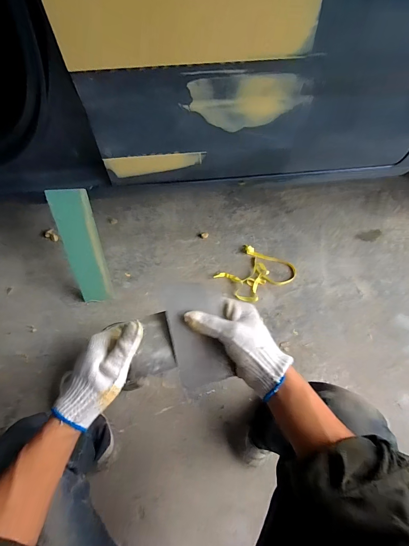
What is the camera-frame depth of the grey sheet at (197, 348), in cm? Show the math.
Edges: (191, 284), (207, 386)
True span parallel to the image plane ≈ 13.4 cm
Apparent span = √((207 - 191)² + (386 - 284)²) = 103 px
Focal length ≈ 280 px
Depth = focal length × true span / apparent span = 280 × 13.4 / 103 = 36.4 cm
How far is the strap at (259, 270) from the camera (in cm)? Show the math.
Edges: (237, 299), (278, 258)
True span parallel to the image plane ≈ 21.8 cm
Apparent span = √((278 - 237)² + (299 - 258)²) = 58 px
Depth = focal length × true span / apparent span = 280 × 21.8 / 58 = 105.2 cm
